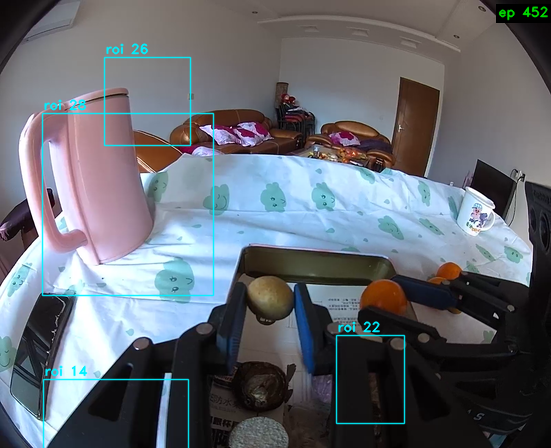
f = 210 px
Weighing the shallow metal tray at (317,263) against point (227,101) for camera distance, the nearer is the shallow metal tray at (317,263).
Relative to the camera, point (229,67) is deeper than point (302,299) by 241 cm.
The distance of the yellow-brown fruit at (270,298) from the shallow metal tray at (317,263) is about 11 cm.
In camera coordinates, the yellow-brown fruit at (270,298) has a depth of 11 cm.
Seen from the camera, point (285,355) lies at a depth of 15 cm.
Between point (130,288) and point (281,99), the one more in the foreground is point (130,288).
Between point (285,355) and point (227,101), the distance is 354 cm.
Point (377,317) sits 11 cm from the camera.
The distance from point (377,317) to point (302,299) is 5 cm.
